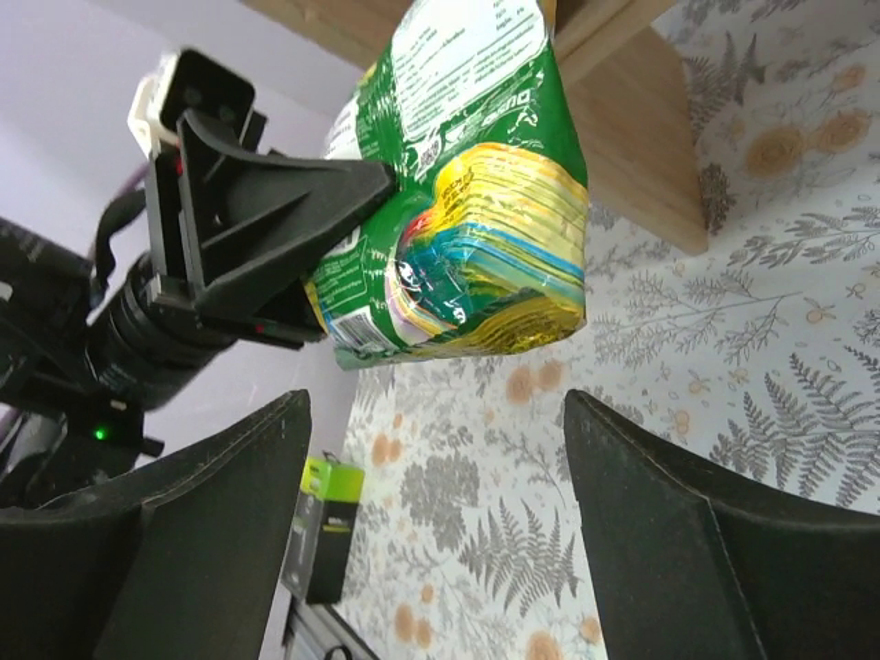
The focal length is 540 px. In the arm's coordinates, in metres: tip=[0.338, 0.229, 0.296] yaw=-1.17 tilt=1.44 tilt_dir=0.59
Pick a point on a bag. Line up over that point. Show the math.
Bag: pixel (468, 234)
Going straight down, the gripper lands at: (861, 506)
Error right in the image ≈ 0.035 m (measured in the arm's xy plane; from this camera angle, the point appears left of the landing spot)
Error up in the image ≈ 0.030 m
Image right, in the arm's axes = (cos(yaw), sin(yaw)) = (cos(-1.17), sin(-1.17)) = (0.390, -0.921)
Image up, in the arm's axes = (-sin(yaw), cos(yaw)) = (0.921, 0.390)
Move = error right × image right + error up × image up = 0.035 × (0.390, -0.921) + 0.030 × (0.921, 0.390) = (0.041, -0.021) m
Goal = tip + move = (0.338, 0.229) + (0.041, -0.021) = (0.379, 0.208) m
Length of the move = √(0.041² + (-0.021)²) = 0.046 m
Lined up to begin with (within 0.02 m)? 0.046 ≥ 0.02, so no
